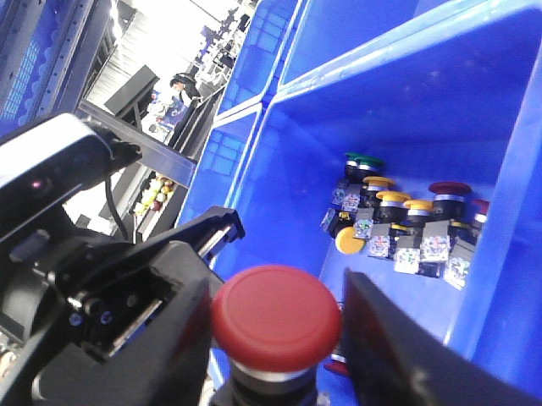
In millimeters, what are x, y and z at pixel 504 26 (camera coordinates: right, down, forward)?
(125, -88, 223)

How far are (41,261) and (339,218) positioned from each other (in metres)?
0.42

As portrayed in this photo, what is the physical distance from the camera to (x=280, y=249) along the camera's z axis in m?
0.60

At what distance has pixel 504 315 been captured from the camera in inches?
7.02

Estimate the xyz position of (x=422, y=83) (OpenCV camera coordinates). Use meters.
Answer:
(0.116, -0.083, 0.317)

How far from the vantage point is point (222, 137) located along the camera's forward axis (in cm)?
100.4

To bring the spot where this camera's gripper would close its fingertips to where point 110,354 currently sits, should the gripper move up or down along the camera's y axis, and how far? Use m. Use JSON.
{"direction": "down", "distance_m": 0.040}

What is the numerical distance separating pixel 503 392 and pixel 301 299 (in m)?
0.06

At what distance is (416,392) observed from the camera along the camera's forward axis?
64 mm

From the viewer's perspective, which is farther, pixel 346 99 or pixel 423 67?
pixel 346 99

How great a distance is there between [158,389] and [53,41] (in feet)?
3.01

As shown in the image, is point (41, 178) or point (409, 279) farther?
point (409, 279)

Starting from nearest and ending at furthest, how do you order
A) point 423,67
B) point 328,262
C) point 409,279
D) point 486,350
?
point 486,350
point 423,67
point 409,279
point 328,262

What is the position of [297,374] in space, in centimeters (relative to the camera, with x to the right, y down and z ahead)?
(0.7, 4.4, 10.1)

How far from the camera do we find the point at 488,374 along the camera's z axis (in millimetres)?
69

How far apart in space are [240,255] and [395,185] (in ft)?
0.76

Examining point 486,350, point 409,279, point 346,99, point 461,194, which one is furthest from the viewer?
point 409,279

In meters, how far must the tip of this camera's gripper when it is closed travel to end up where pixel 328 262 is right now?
0.49

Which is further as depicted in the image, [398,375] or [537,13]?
[537,13]

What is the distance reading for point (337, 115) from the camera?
452 millimetres

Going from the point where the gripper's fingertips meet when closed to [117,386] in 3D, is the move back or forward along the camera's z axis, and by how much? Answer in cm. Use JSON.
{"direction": "back", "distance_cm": 4.9}

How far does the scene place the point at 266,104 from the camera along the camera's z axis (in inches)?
25.06

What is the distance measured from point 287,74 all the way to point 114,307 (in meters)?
0.47

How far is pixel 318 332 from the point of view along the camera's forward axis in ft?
0.34

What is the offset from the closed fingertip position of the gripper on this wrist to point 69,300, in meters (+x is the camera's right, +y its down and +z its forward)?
(-0.088, 0.014, 0.064)

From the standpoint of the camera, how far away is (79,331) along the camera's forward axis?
7.18 inches

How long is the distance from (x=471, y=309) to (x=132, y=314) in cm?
15.1
